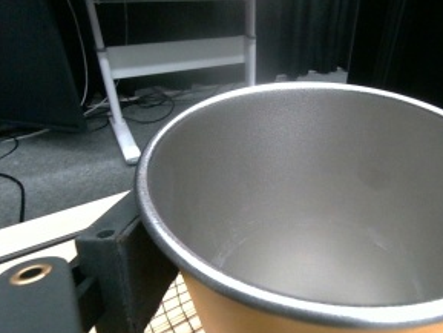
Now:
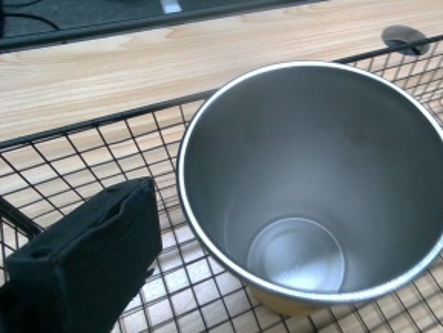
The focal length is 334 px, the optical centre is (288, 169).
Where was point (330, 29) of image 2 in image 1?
hidden
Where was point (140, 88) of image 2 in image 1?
hidden
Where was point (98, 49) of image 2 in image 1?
[77, 216]
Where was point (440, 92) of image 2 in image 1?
hidden
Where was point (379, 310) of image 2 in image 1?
out of view
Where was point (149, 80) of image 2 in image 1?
hidden
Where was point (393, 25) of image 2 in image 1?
hidden
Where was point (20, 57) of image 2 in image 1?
[10, 231]
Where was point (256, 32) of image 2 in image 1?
hidden
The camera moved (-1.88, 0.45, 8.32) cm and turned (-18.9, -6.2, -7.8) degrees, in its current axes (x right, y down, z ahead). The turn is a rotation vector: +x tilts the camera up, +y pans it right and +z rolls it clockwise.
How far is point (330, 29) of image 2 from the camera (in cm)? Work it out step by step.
Same point in image 1: hidden, so can't triangulate
Depth ~ 33.1 cm
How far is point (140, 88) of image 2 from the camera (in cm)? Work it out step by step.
Same point in image 1: hidden, so can't triangulate
Depth ~ 26.4 cm
